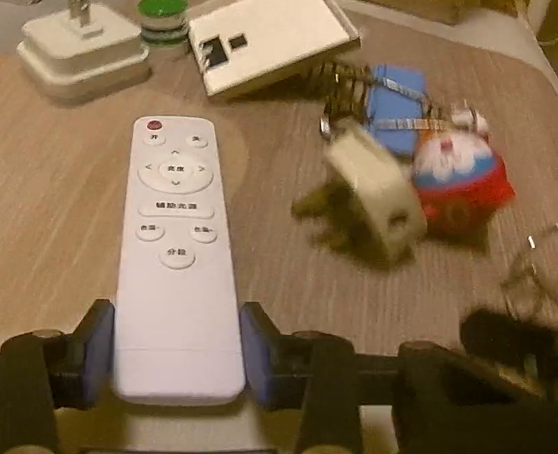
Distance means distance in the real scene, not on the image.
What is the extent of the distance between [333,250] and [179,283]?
0.267 ft

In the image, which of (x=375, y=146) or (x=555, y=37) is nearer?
(x=375, y=146)

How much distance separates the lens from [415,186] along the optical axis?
0.21 m

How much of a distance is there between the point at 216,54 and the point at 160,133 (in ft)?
0.35

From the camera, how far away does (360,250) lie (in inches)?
8.37

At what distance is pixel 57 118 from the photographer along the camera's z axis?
0.768 feet

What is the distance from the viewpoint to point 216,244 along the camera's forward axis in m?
0.16

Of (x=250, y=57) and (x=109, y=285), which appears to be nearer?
(x=109, y=285)

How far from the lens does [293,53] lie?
27.0 centimetres

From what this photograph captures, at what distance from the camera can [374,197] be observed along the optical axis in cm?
18.0

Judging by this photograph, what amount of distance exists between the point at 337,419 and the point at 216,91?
0.21 m

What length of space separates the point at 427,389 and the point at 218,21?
0.28 m

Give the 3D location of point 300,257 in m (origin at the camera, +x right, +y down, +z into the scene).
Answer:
(0.009, 0.012, 0.204)

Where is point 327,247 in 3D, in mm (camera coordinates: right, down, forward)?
(20, 8, 210)

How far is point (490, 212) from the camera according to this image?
0.680 ft

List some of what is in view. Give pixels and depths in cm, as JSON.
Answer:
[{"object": "white remote control", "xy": [176, 227], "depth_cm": 16.1}]

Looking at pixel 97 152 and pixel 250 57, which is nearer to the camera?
pixel 97 152

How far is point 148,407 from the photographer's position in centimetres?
14.8
